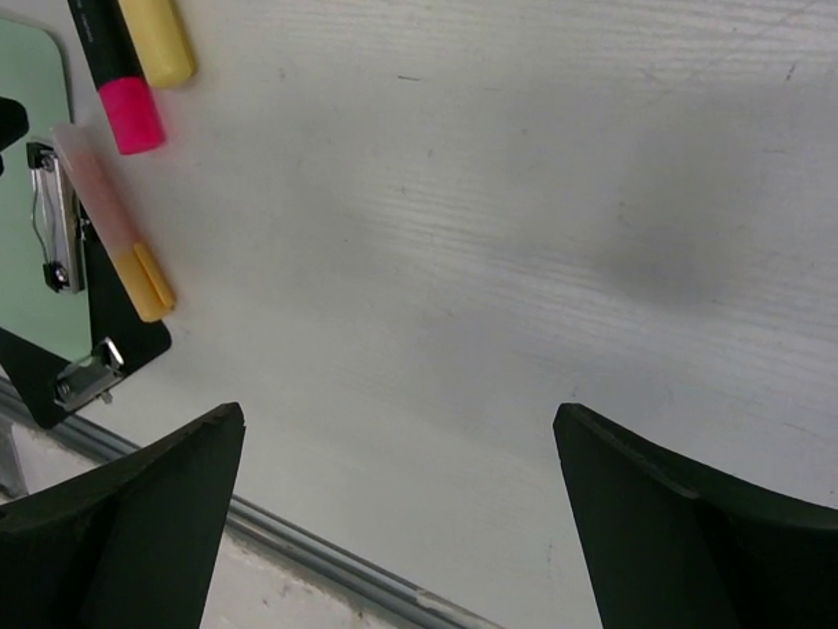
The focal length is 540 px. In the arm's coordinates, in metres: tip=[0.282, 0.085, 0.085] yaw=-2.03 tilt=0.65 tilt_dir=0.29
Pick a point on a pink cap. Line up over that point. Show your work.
Pink cap: at (126, 97)
Going straight down, the gripper lands at: (505, 311)
Error right in the image ≈ -0.194 m
Error up in the image ≈ 0.087 m
Image right, in the arm's axes = (cos(yaw), sin(yaw)) = (cos(-2.03), sin(-2.03)) = (-0.443, -0.896)
Image up, in the arm's axes = (-sin(yaw), cos(yaw)) = (0.896, -0.443)
Move = error right * image right + error up * image up = -0.194 * (-0.443, -0.896) + 0.087 * (0.896, -0.443) = (0.164, 0.135) m
Goal = tip + move = (0.282, 0.085) + (0.164, 0.135) = (0.446, 0.220) m
Distance to move = sqrt(0.164^2 + 0.135^2) = 0.212 m
Lined up before moving (within 0.02 m)? 0.212 >= 0.02, so no
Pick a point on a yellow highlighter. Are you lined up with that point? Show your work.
Yellow highlighter: at (144, 282)
Going straight down, the gripper lands at: (505, 311)
Error right in the image ≈ -0.207 m
Error up in the image ≈ -0.010 m, after correcting for the viewing angle (in raw pixels, the point is above the landing spot)
Image right, in the arm's axes = (cos(yaw), sin(yaw)) = (cos(-2.03), sin(-2.03)) = (-0.443, -0.896)
Image up, in the arm's axes = (-sin(yaw), cos(yaw)) = (0.896, -0.443)
Move = error right * image right + error up * image up = -0.207 * (-0.443, -0.896) + (-0.010) * (0.896, -0.443) = (0.083, 0.190) m
Goal = tip + move = (0.282, 0.085) + (0.083, 0.190) = (0.365, 0.275) m
Distance to move = sqrt(0.083^2 + 0.190^2) = 0.207 m
Lined up (within 0.02 m)? 0.207 >= 0.02, so no
